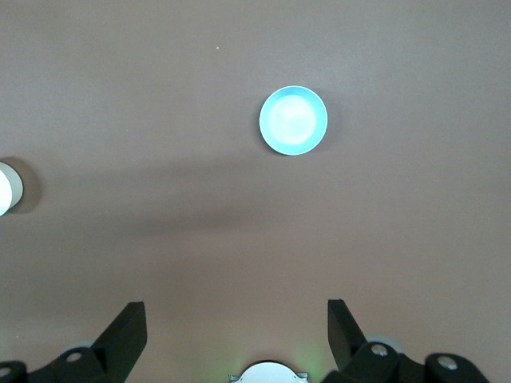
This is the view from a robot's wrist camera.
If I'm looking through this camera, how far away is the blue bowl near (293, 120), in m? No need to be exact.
about 0.58 m
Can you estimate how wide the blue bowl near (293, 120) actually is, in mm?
about 126 mm
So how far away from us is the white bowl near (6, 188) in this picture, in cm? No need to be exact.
about 59 cm
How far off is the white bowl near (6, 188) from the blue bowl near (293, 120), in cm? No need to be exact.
about 56 cm
